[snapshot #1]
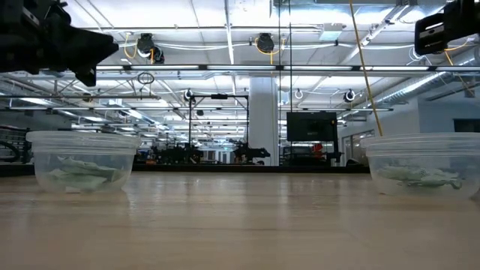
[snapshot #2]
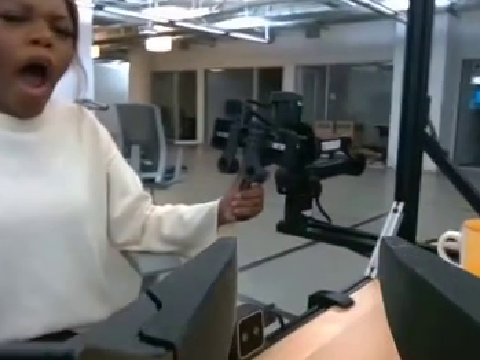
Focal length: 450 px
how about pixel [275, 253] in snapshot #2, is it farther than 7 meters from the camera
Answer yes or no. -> No.
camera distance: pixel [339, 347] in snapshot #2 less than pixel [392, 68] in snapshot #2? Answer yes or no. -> Yes.
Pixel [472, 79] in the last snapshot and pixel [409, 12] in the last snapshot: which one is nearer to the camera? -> Pixel [409, 12] in the last snapshot.
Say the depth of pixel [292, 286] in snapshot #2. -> 2.66 meters.
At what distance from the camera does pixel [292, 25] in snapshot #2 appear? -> 5.35 meters.
